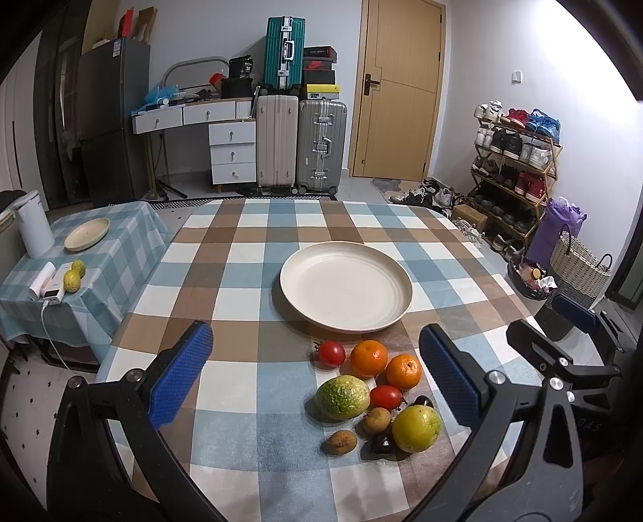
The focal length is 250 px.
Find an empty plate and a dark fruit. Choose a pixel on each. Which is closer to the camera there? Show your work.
Empty plate: pixel (346, 285), depth ≈ 42.0 cm
Dark fruit: pixel (382, 443), depth ≈ 18.8 cm
Comparison: 18.8 < 42.0
Closer to the camera: dark fruit
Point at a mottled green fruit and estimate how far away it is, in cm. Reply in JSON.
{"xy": [342, 396], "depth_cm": 21.6}
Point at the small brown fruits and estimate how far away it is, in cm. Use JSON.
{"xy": [340, 442], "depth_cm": 18.9}
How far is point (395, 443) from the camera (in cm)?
18.7
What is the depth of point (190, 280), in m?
0.40
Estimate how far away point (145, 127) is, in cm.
149.3
